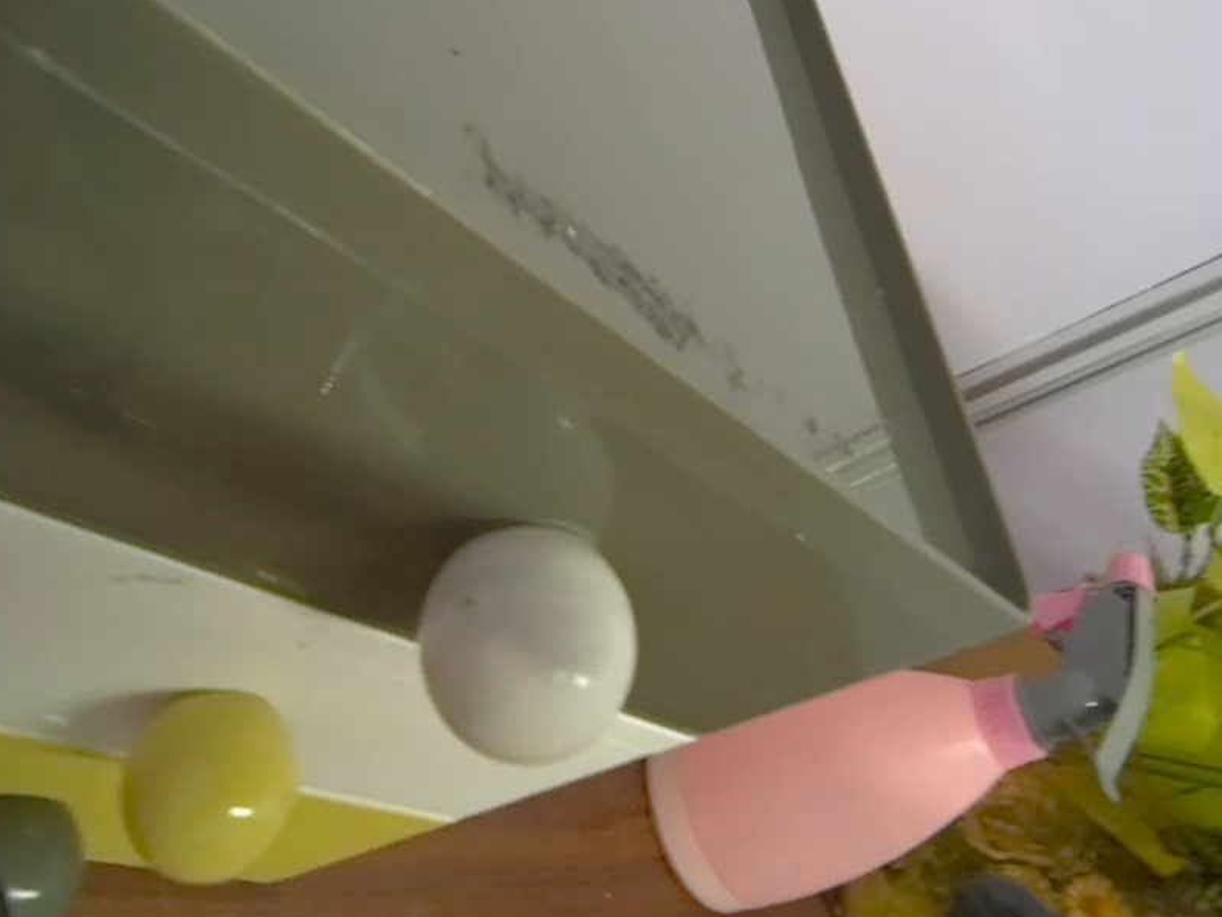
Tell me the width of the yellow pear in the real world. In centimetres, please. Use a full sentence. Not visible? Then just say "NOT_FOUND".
NOT_FOUND
